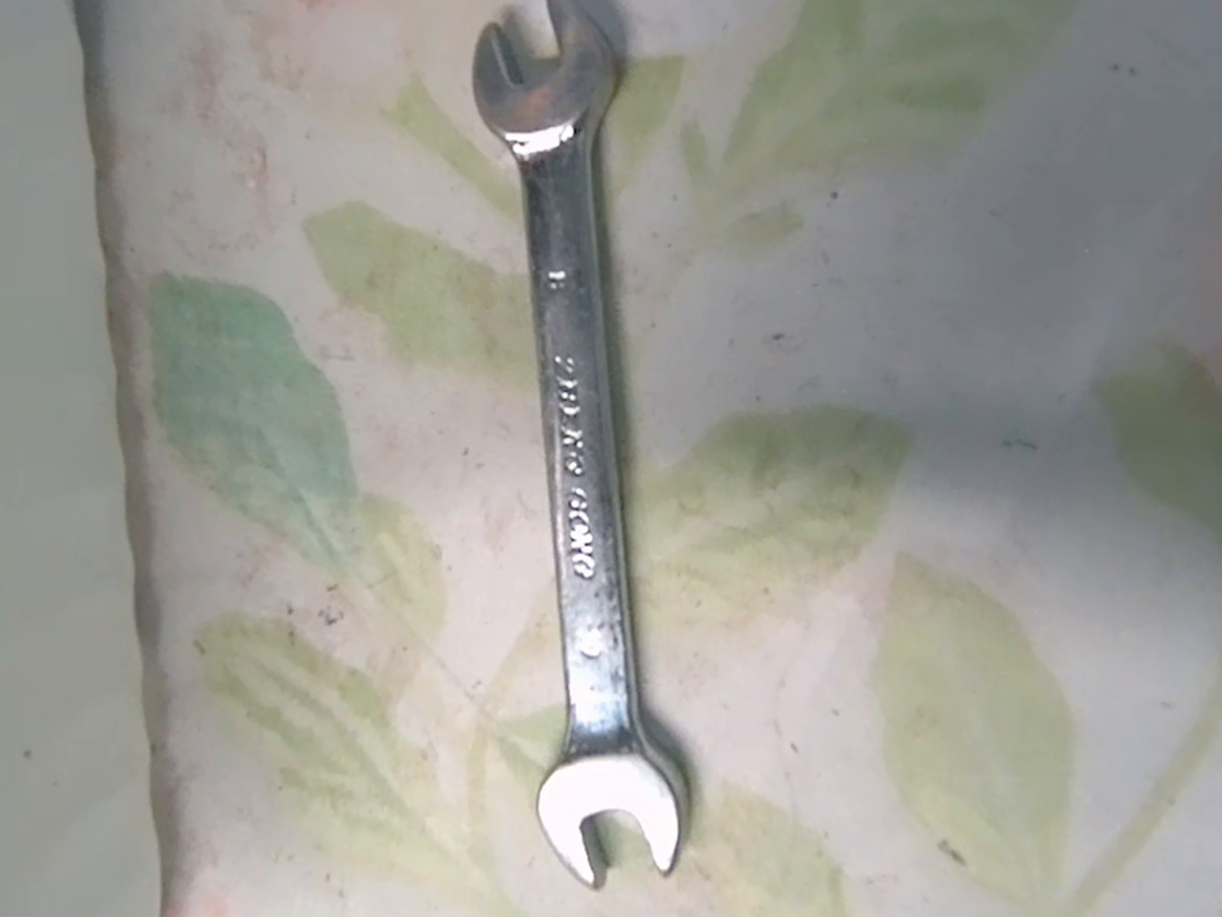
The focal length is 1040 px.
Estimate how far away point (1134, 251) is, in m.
0.135
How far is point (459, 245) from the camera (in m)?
0.159
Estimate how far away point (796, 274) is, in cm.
14.6
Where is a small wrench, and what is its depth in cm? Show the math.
Position in the image: (536, 96)
Endpoints: (544, 60), (610, 814)
Size in the image = √((610 − 544)² + (814 − 60)²) = 757 px
True size ≈ 10.6 cm
Depth = focal length × true size / size in the image = 1040 × 10.6 / 757 = 14.6 cm
